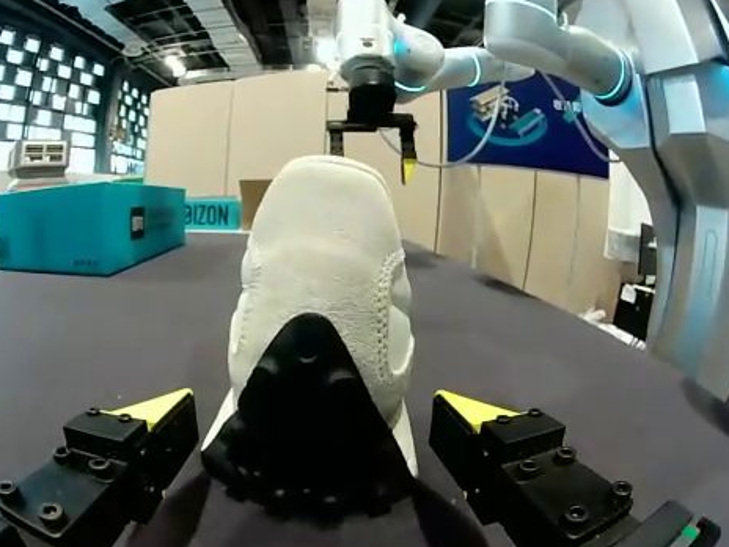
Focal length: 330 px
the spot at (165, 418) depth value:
0.07 m.
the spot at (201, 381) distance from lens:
0.18 m.
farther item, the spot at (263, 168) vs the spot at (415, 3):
The spot at (415, 3).
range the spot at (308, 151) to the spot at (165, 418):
2.39 m.
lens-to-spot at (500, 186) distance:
2.23 m.
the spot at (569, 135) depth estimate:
1.55 m.
